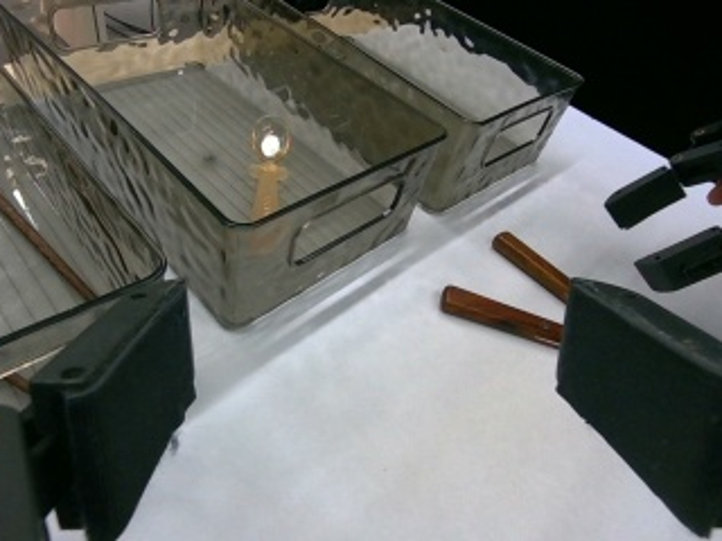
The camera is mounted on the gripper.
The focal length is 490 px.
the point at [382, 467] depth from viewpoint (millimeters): 223
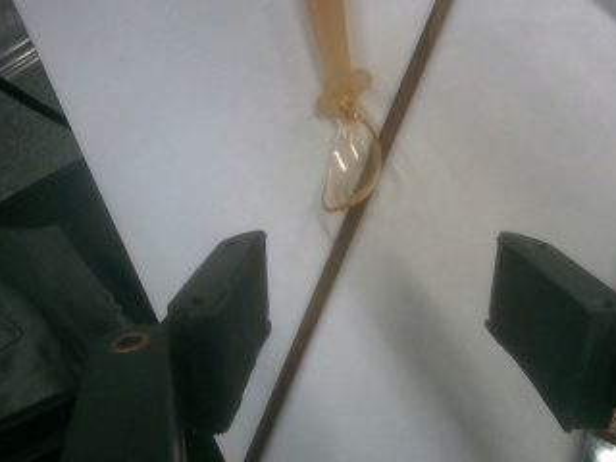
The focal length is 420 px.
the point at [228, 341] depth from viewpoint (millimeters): 75
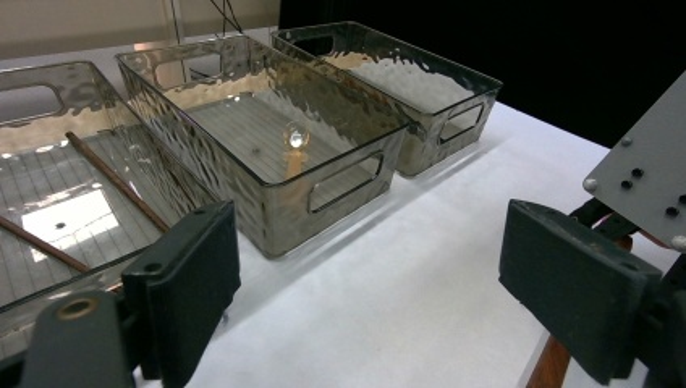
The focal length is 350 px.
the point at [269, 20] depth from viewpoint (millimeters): 1476
